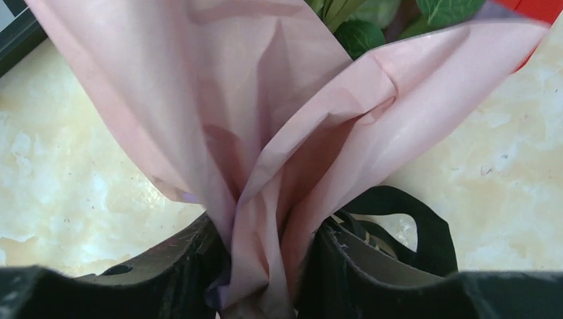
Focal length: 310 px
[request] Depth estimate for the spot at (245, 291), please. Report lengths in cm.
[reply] ~10.3 centimeters
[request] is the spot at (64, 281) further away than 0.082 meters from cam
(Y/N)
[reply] N
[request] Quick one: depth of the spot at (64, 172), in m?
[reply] ~0.213 meters
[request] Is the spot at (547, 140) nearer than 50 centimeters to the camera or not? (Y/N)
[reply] Y
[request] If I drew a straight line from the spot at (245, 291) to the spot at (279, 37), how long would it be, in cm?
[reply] ~8.7 centimeters
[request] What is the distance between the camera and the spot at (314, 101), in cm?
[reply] ~10.2 centimeters
